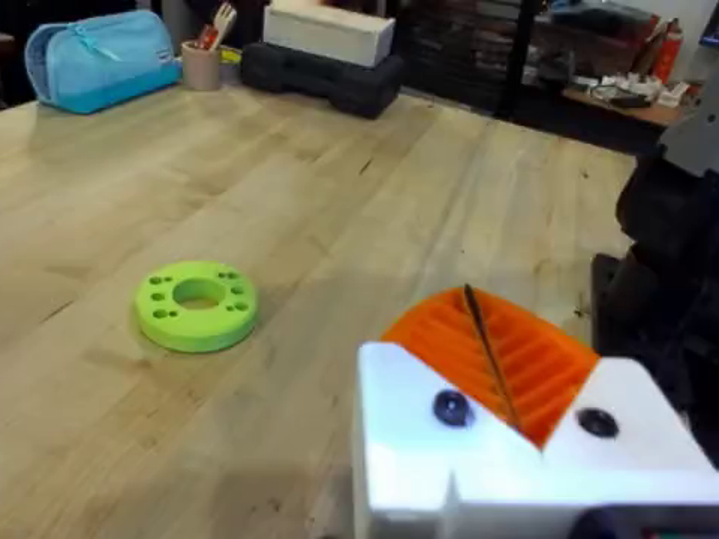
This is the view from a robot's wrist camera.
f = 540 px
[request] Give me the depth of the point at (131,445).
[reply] Looks like 31.6 cm.
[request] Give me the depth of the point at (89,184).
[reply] Looks like 54.9 cm.
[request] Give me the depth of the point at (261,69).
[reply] Looks like 85.7 cm.
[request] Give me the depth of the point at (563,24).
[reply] Looks like 166.4 cm.
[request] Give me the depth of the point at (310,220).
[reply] Looks like 56.6 cm.
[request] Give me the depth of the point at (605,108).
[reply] Looks like 153.1 cm.
